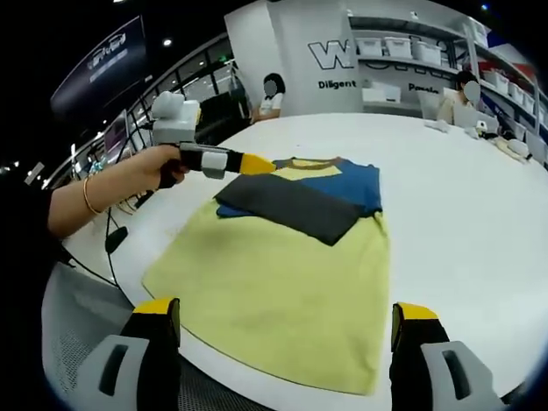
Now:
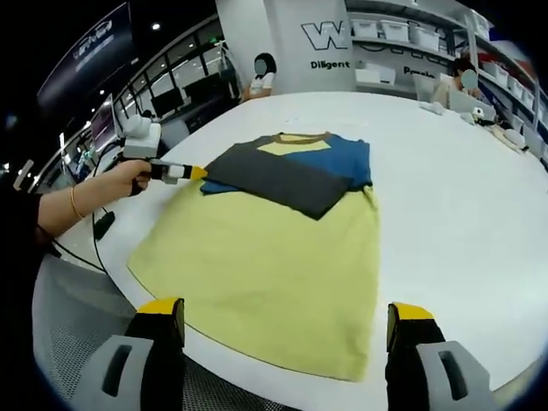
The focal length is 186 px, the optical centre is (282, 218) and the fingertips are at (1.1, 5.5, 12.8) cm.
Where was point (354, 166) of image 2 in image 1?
[365, 193]
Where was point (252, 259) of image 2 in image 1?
[268, 282]
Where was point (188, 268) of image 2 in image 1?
[204, 287]
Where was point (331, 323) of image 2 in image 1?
[342, 342]
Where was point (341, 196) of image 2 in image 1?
[353, 223]
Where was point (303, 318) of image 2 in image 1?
[316, 337]
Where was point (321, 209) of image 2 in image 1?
[335, 235]
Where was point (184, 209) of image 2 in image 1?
[200, 230]
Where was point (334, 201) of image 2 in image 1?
[347, 227]
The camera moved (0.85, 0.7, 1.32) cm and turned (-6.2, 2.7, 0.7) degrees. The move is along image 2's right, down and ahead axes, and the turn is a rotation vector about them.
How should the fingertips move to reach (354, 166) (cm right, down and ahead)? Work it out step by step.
Same point in image 1: (365, 193)
Lens distortion: small
With the camera's turn undone = (365, 193) rotated by (6.2, -2.7, -0.7) degrees = (356, 172)
Shift in y = 172 − 166 = 6 px, too small to triangulate
Estimated depth ≈ 28.3 cm
Right of the camera ≈ 11.9 cm
Down from the camera ≈ -8.6 cm
Offset = (right, down, depth) − fingertips = (11.9, -8.6, 28.3) − (1.1, 5.5, 12.8) = (10.8, -14.1, 15.5) cm
Is that point where the fingertips would close? no
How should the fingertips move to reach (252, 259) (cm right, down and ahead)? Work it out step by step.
Same point in image 1: (268, 282)
Lens distortion: small
With the camera's turn undone = (268, 282) rotated by (6.2, -2.7, -0.7) degrees = (260, 261)
Shift in x = 260 − 252 = 8 px, too small to triangulate
Estimated depth ≈ 20.7 cm
Right of the camera ≈ -3.4 cm
Down from the camera ≈ 4.7 cm
Offset = (right, down, depth) − fingertips = (-3.4, 4.7, 20.7) − (1.1, 5.5, 12.8) = (-4.5, -0.8, 7.9) cm
Is that point where the fingertips would close? no
